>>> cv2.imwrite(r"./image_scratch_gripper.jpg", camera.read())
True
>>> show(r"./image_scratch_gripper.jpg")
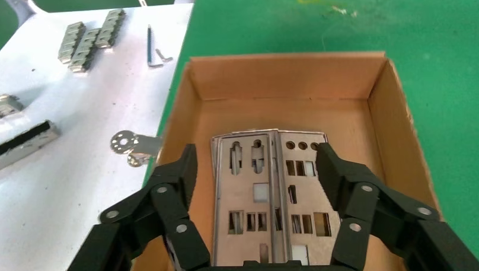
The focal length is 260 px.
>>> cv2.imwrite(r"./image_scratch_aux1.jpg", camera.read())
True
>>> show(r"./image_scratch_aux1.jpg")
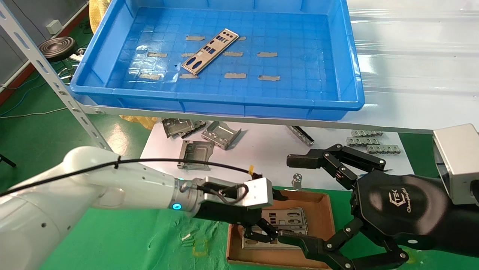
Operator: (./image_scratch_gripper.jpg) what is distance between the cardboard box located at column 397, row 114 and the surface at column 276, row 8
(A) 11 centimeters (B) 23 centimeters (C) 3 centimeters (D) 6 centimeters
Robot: B
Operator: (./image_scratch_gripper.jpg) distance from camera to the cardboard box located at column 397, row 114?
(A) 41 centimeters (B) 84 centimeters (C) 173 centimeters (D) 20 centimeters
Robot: D
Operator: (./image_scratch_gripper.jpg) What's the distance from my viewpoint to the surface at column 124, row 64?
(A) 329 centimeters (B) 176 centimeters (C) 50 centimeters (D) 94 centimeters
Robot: C
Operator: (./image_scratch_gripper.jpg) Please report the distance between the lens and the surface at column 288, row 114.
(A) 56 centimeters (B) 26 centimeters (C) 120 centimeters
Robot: B
